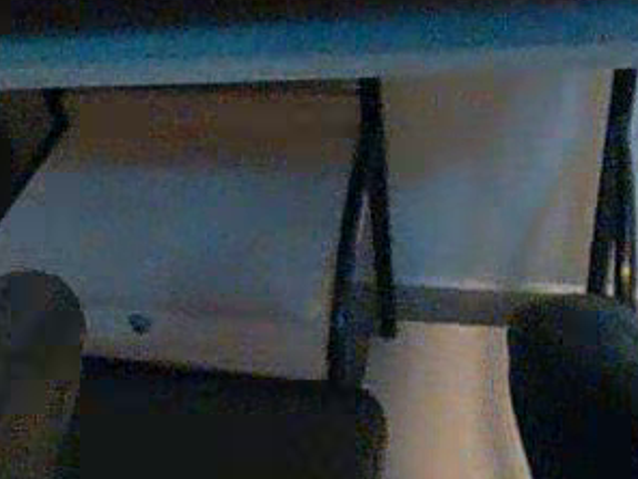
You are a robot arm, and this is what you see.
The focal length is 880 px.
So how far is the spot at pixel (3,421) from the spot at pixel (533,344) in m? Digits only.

0.058

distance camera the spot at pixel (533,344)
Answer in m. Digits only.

0.100

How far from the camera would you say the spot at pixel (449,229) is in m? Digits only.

0.972

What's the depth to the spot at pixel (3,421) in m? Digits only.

0.068

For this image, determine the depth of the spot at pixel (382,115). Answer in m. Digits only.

0.862

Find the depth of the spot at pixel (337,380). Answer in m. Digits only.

0.679

